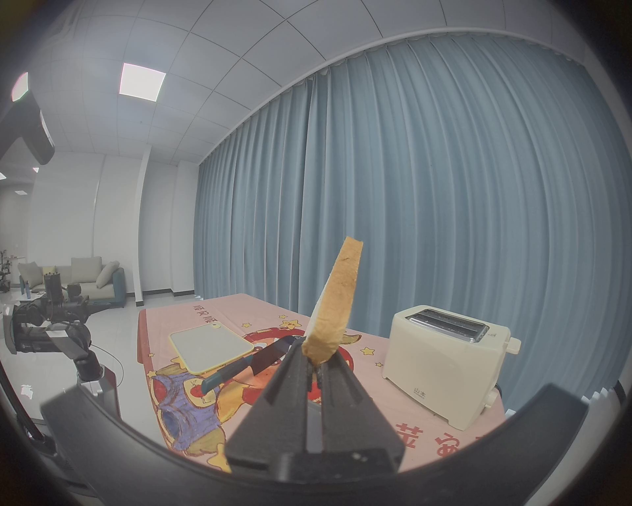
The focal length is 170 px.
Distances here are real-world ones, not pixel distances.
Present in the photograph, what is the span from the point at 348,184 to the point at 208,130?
2584 millimetres

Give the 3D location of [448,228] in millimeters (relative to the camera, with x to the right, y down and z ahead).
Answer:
(671, -123, 731)

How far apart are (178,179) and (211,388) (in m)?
4.07

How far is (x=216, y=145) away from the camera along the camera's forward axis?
2.46 meters

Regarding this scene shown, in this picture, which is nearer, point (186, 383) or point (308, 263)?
point (186, 383)

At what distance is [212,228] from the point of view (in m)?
2.41

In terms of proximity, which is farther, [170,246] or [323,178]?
[170,246]

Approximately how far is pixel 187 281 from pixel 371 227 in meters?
3.67

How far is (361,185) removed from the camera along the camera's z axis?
1009 millimetres

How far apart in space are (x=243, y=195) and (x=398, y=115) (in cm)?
171.8

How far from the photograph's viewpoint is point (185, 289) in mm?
2966

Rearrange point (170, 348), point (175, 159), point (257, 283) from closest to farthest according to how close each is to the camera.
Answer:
point (170, 348)
point (257, 283)
point (175, 159)

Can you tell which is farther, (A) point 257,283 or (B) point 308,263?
(A) point 257,283

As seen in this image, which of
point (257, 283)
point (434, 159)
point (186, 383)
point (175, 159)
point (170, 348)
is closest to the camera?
point (186, 383)

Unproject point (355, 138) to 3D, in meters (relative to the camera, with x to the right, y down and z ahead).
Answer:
(0.260, -0.766, 1.006)

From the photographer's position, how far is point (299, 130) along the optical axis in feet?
4.29

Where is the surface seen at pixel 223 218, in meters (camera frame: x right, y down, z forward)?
(-1.264, -0.473, 2.150)

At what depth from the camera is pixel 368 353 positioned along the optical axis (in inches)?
16.62

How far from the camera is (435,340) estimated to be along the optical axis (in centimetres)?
22.6

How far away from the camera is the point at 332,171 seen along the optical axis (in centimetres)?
113.3

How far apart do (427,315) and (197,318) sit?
75.7 cm

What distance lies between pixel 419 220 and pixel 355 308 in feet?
2.14

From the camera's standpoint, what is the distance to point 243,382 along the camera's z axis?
297 mm
